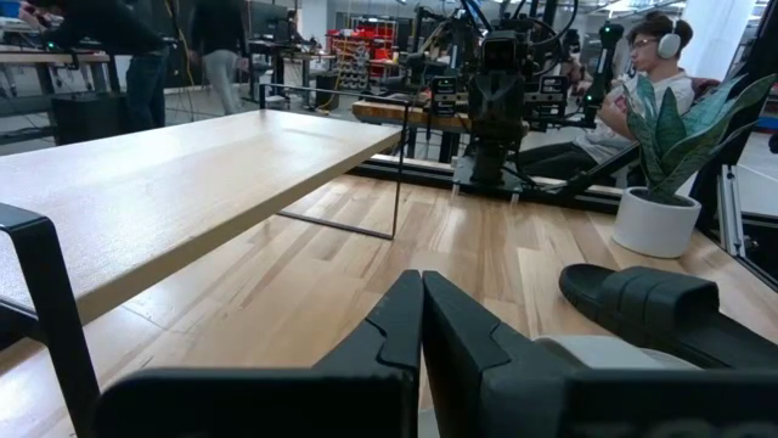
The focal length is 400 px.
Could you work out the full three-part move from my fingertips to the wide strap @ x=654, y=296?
right: 23.2 cm, down: 13.1 cm, forward: 21.9 cm

